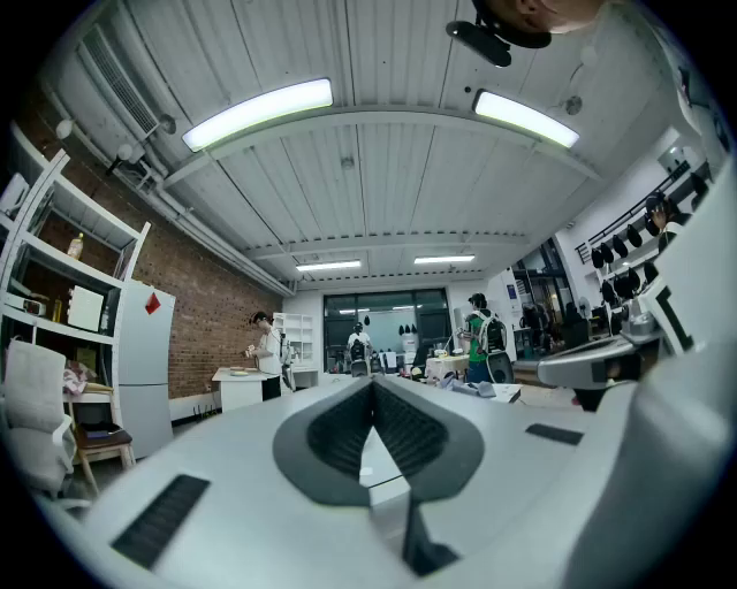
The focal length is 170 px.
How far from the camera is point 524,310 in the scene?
4270 mm

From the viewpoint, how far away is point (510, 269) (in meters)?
4.686

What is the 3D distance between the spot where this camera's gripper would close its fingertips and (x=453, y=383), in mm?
1214

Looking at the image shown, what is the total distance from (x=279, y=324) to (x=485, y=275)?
216.92 inches

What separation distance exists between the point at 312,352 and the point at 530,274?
24.453 ft

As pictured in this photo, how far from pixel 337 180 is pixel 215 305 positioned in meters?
2.577

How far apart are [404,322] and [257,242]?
386.4 centimetres

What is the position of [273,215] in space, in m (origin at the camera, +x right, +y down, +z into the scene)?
(-1.367, -1.112, 2.173)

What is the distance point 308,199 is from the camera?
200.7 cm

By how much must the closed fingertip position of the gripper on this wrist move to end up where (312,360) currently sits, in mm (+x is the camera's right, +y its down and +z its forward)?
(-1340, 1518, 3705)

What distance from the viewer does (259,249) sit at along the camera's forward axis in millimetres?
2821

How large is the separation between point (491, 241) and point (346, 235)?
265.9 cm

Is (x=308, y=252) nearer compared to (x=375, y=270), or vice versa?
(x=308, y=252)

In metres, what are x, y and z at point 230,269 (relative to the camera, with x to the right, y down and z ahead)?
(-2.439, -0.421, 2.576)

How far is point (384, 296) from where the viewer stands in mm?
4811

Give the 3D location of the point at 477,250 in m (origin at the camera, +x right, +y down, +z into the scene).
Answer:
(2.328, -0.943, 3.365)

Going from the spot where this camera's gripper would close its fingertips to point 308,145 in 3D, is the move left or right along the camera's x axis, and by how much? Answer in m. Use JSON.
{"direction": "left", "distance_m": 0.604}

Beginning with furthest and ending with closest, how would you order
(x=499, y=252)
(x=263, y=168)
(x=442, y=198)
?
1. (x=499, y=252)
2. (x=442, y=198)
3. (x=263, y=168)

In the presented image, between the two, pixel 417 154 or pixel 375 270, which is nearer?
pixel 417 154

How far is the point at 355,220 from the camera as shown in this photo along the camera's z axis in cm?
247.2

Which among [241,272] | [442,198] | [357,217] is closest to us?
[442,198]

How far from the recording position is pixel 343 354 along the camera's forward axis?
435.1 centimetres

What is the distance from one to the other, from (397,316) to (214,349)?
4.050 m

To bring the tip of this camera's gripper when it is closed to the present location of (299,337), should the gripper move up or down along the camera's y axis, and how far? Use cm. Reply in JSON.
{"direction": "down", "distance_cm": 96.2}

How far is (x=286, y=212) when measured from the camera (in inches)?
84.91

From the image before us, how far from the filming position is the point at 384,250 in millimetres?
3347
